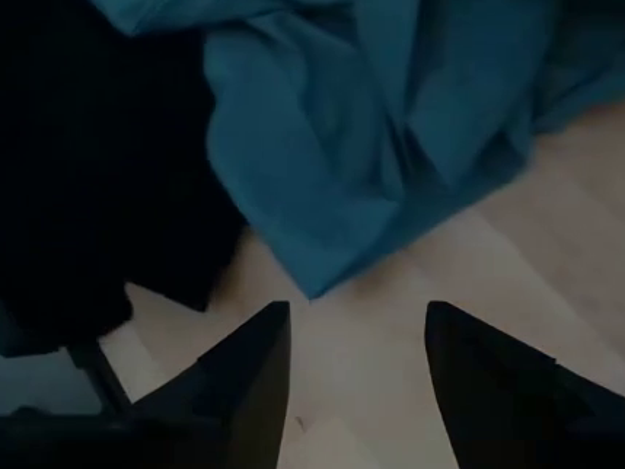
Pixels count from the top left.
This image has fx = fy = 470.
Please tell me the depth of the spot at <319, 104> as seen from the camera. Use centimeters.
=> I'd estimate 23.5 cm.
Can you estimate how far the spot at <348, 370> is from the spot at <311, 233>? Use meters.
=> approx 0.090 m
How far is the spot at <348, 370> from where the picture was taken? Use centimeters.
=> 26.5 cm from the camera.
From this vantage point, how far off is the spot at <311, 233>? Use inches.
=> I'd say 8.8 in.
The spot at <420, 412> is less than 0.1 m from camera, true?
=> No.
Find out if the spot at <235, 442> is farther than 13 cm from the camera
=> No.
